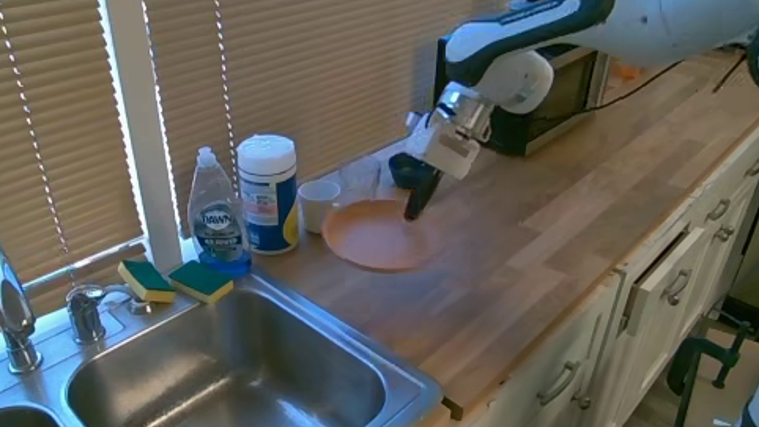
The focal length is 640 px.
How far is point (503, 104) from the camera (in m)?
0.974
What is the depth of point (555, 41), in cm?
82.5
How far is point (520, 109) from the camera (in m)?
0.977
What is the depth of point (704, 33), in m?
0.720
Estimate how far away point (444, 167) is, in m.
1.076
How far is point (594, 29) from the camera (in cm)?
78.5
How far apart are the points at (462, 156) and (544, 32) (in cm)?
32.1
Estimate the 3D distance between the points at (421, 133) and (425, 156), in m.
0.038
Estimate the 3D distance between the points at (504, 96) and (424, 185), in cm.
20.3
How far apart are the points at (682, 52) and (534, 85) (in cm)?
21.9
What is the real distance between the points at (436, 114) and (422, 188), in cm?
13.6
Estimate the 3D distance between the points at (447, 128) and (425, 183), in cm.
10.4
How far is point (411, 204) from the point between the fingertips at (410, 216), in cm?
2.4
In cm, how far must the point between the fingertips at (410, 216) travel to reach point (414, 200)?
3.1
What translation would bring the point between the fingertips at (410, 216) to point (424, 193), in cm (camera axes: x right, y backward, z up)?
2.0, 2.6, 4.0
